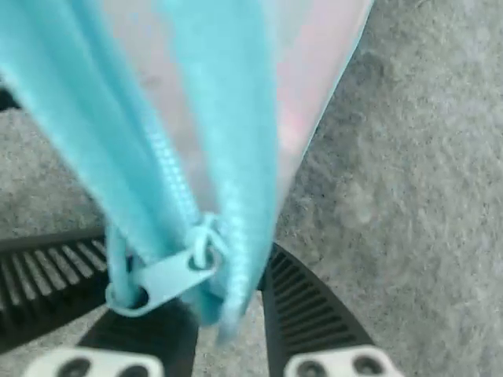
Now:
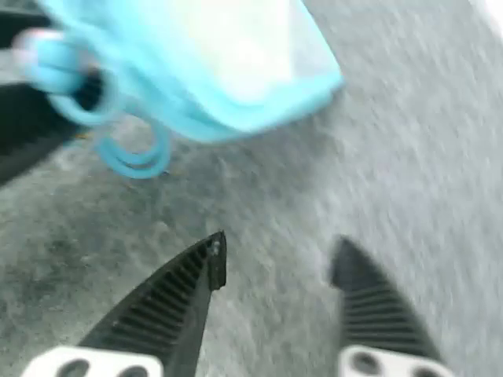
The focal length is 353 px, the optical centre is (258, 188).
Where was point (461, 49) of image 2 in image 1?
out of view
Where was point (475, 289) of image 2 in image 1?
out of view
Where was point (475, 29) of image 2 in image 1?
out of view
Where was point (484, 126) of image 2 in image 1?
out of view
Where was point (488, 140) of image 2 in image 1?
out of view
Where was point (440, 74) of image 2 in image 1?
out of view
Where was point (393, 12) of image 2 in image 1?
out of view
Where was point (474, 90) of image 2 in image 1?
out of view
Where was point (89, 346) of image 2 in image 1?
on the gripper
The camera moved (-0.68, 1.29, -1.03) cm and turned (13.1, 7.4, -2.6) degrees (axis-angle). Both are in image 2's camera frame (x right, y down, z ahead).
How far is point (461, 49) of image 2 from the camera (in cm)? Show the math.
Match in image 1: out of view, so can't triangulate
Depth by eye ≈ 30.5 cm
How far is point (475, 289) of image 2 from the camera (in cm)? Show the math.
Match in image 1: out of view, so can't triangulate
Depth by eye ≈ 25.7 cm
